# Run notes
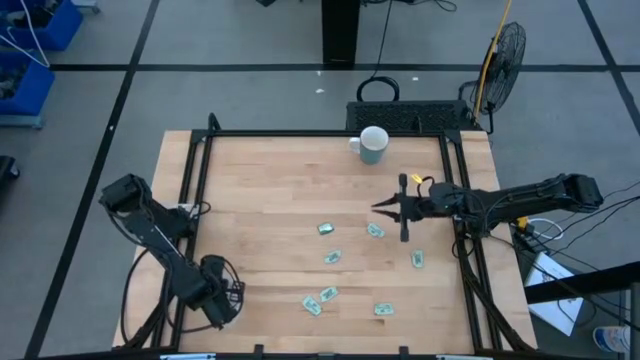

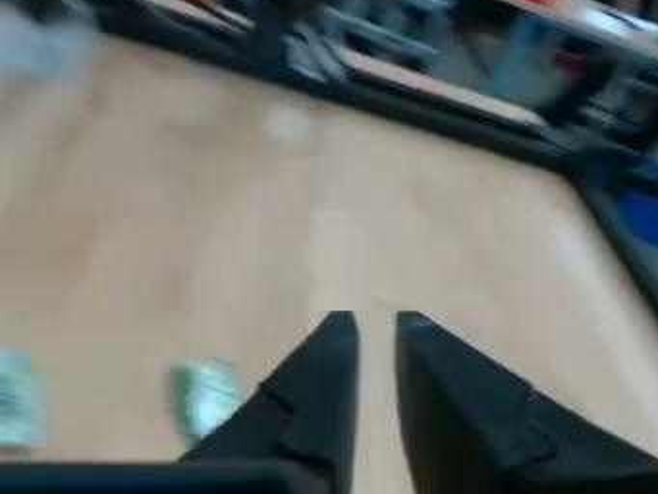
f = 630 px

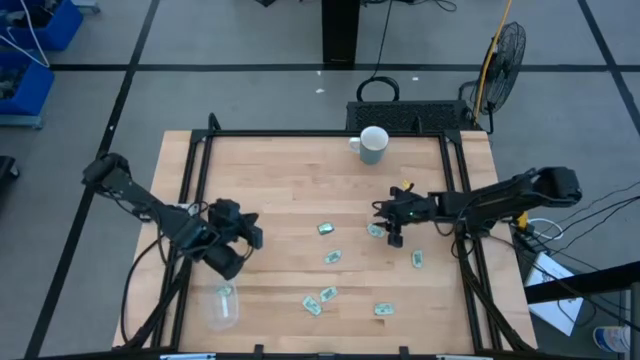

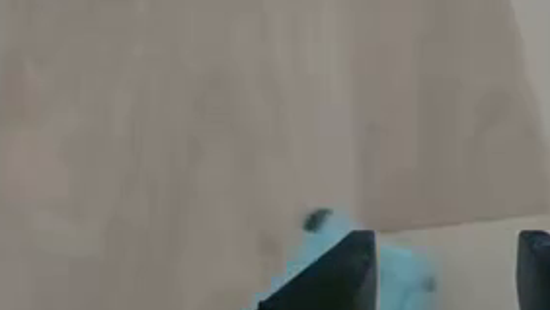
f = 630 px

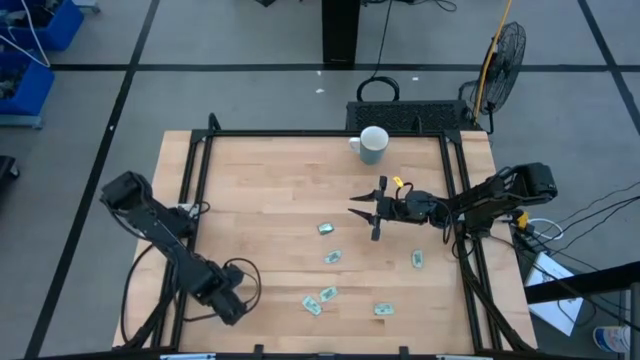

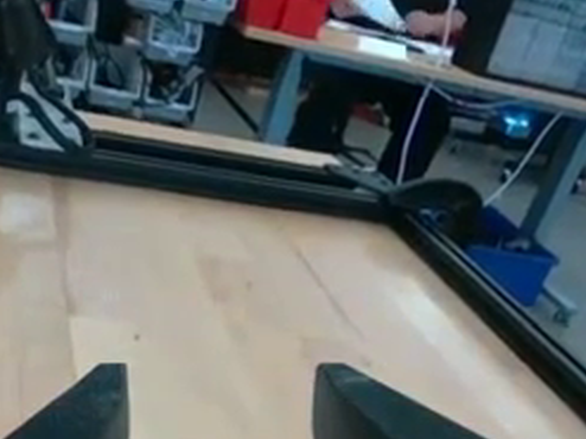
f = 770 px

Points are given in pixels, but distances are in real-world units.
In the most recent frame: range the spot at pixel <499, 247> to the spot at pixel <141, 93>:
52.8 inches
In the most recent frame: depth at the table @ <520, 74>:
95.8 inches
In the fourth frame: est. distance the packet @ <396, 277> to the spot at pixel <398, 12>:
2.9 inches
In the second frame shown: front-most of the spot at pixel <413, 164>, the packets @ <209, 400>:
the packets @ <209, 400>
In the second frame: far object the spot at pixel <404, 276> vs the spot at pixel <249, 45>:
the spot at pixel <249, 45>
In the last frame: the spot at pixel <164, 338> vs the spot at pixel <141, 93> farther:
the spot at pixel <141, 93>
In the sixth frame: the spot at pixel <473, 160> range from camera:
149.6 inches
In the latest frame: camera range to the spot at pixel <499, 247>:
107.4 inches
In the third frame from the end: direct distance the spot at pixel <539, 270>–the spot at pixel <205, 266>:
3.2 inches
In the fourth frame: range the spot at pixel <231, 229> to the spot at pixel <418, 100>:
2.2 inches
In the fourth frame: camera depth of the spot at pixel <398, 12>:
6.7 inches
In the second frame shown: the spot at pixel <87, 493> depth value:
1.4 inches
